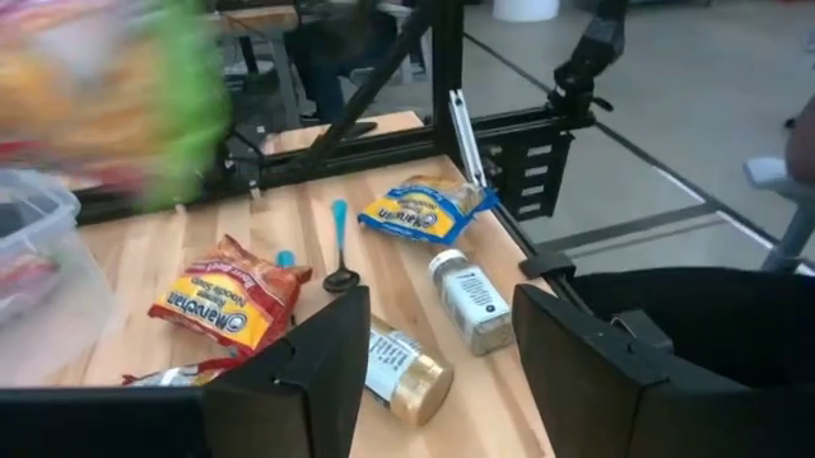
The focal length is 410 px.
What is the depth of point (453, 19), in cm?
55.9
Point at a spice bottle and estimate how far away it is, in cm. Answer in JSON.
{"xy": [476, 307], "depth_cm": 38.6}
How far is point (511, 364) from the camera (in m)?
0.385
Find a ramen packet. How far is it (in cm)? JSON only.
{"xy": [425, 210], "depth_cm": 50.2}
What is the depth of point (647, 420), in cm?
5.6
